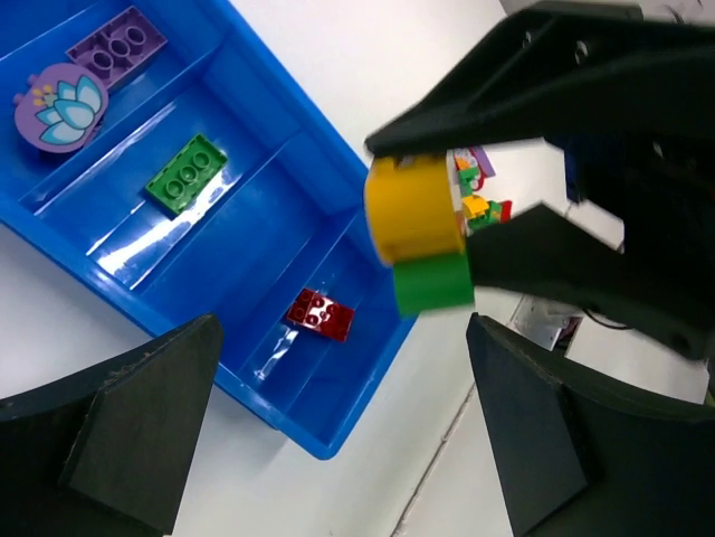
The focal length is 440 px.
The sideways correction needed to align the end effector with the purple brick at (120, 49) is 167 mm to the left.
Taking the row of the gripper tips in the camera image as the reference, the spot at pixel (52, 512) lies below it.
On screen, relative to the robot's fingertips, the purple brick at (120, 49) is higher.
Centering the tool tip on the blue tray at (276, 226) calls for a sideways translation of 68 mm to the left.
